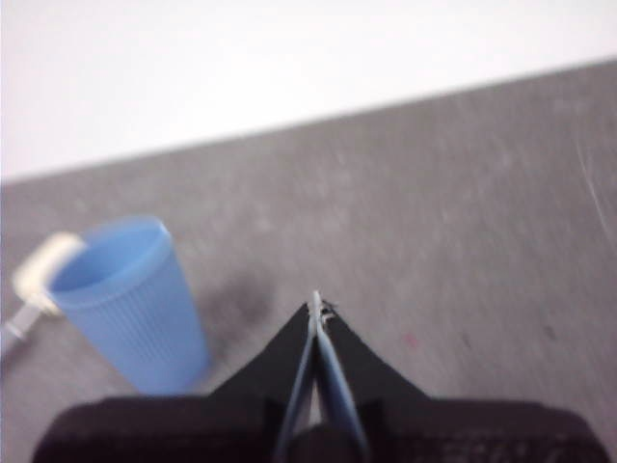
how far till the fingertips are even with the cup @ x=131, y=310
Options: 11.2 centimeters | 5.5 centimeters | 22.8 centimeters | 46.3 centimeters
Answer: 11.2 centimeters
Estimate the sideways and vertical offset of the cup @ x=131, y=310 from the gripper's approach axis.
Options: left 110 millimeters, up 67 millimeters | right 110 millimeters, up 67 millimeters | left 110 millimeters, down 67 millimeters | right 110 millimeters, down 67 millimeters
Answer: left 110 millimeters, down 67 millimeters
